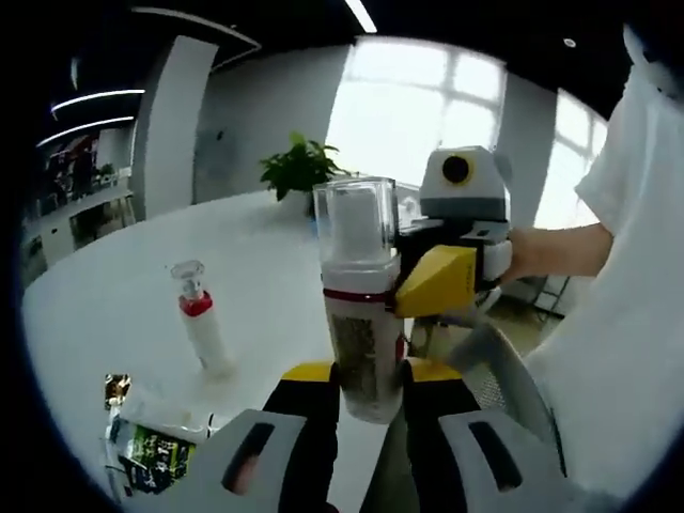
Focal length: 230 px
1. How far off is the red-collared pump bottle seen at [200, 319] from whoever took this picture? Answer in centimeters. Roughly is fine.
In camera coordinates, the red-collared pump bottle seen at [200, 319] has a depth of 20 cm.
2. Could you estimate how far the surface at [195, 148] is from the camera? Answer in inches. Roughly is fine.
The surface at [195, 148] has a depth from the camera of 92 in.
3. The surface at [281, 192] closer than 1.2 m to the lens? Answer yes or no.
Yes.
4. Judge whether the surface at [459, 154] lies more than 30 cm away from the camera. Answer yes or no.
No.
